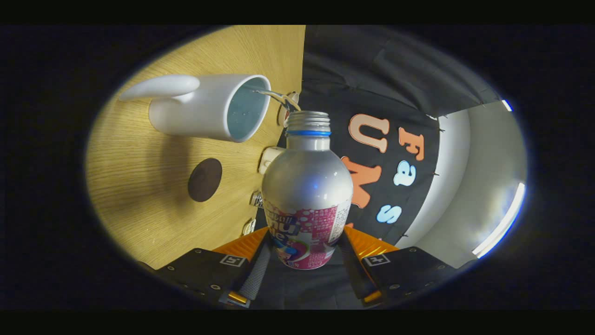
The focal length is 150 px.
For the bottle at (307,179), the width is 6.2 cm.
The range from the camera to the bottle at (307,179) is 8.8 cm.
